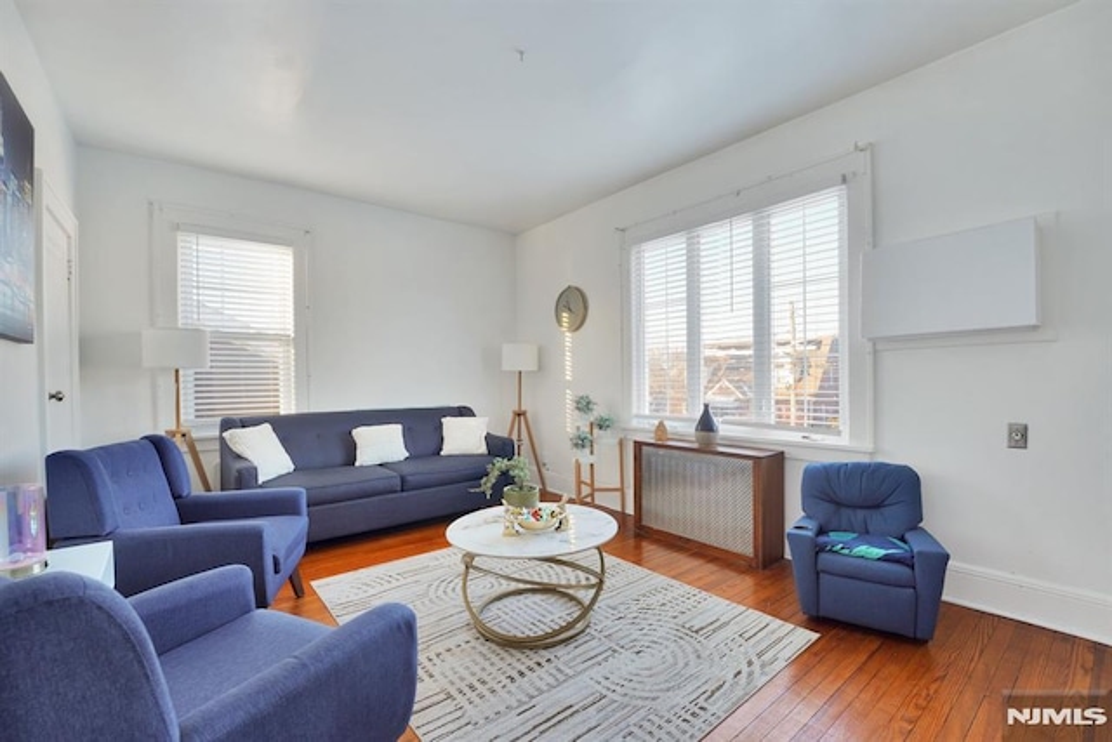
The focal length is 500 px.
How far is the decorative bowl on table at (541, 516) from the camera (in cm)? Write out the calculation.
Edges: (515, 517), (565, 517)
Real size ≈ 24.5 cm
Apparent size = 565 − 515 = 50 px
Distance = focal length × real size / apparent size = 500 × 24.5 / 50 = 245.0 cm
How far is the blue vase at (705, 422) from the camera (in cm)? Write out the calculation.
Edges: (707, 403), (705, 447)
Real size ≈ 31.7 cm
Apparent size = √((707 − 705)² + (447 − 403)²) = 44 px
Distance = focal length × real size / apparent size = 500 × 31.7 / 44 = 360.2 cm
